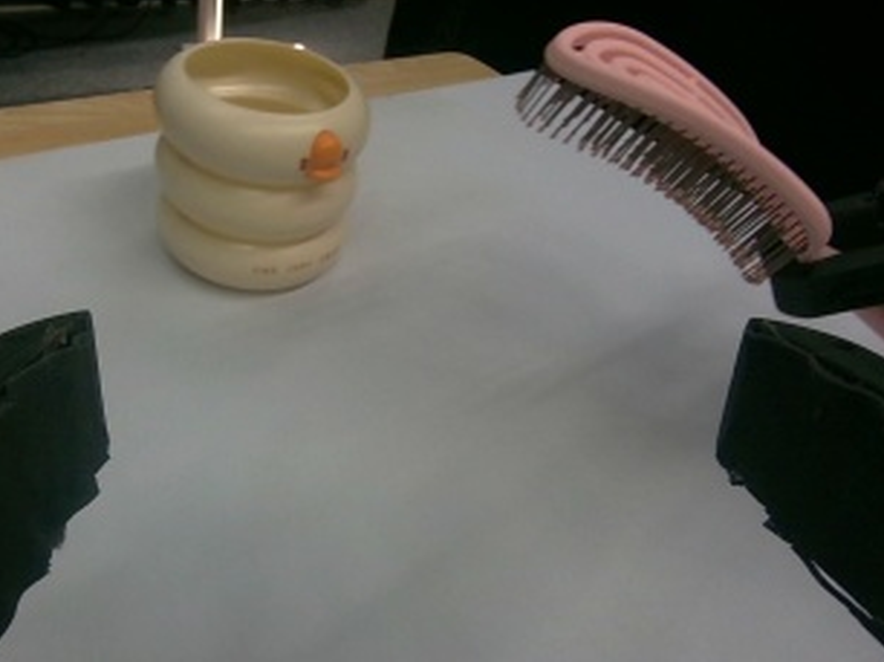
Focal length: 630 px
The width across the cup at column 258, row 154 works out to 9.4cm.
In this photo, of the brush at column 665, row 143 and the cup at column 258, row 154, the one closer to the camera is the brush.
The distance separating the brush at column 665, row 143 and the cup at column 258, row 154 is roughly 15.8cm.
